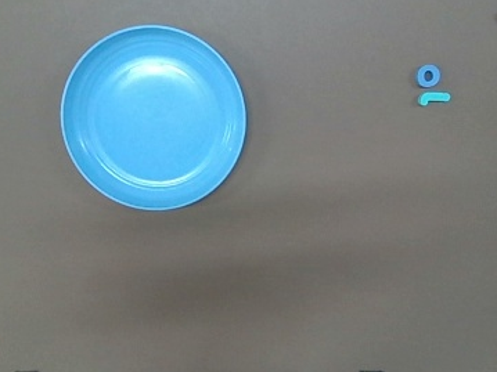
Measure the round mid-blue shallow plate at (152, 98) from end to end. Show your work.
Real size ≈ 19.7 cm
Edge pixels: (153, 25), (153, 209)
Apparent size = 209 - 25 = 184 px
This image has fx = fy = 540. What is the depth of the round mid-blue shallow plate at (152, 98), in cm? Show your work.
Depth = focal length × real size / apparent size = 540 × 19.7 / 184 = 57.8 cm
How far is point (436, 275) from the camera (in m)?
0.63
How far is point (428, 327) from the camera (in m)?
0.65
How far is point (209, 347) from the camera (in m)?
0.65
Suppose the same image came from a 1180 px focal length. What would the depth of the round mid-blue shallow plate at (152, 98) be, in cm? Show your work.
Depth = focal length × real size / apparent size = 1180 × 19.7 / 184 = 126.3 cm
